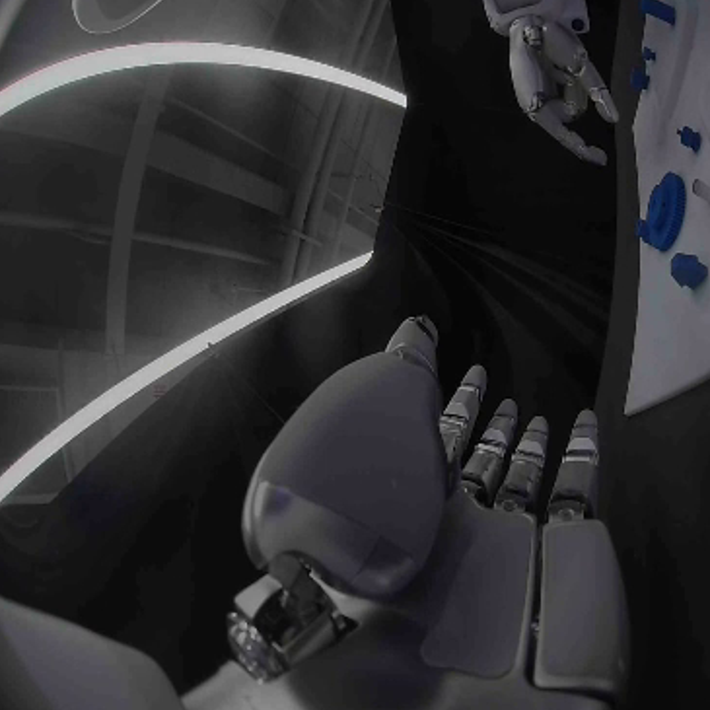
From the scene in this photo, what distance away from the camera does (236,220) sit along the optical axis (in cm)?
207.7

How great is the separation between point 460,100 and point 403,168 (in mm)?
430

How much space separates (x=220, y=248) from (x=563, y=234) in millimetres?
2356

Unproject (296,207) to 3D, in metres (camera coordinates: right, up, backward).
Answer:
(-0.538, 1.025, -2.194)

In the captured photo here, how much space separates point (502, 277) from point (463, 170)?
506 millimetres

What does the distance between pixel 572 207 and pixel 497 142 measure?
43.0 centimetres

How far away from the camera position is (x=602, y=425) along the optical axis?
168 millimetres

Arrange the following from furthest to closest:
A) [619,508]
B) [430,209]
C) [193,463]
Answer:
[430,209] > [193,463] > [619,508]

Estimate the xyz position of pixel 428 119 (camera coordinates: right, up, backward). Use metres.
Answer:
(0.367, 1.015, -1.172)

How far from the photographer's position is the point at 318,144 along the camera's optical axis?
206.3 centimetres

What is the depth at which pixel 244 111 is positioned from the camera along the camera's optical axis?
1776 mm

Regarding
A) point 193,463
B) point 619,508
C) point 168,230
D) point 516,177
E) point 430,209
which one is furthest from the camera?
point 168,230

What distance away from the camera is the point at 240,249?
219.2cm

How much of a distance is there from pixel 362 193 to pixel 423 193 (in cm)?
189.3

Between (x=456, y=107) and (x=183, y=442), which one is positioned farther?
(x=456, y=107)

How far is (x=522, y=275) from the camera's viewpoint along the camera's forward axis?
2.887 feet

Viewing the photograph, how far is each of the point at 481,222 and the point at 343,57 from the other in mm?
2112

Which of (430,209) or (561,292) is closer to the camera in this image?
(561,292)

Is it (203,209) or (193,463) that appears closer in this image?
(193,463)

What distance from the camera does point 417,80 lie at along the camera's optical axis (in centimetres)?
109.5

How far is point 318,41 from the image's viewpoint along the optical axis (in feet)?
6.003

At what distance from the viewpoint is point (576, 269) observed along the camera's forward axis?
78.8 cm

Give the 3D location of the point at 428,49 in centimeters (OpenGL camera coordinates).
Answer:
(31.4, 120.0, -92.8)
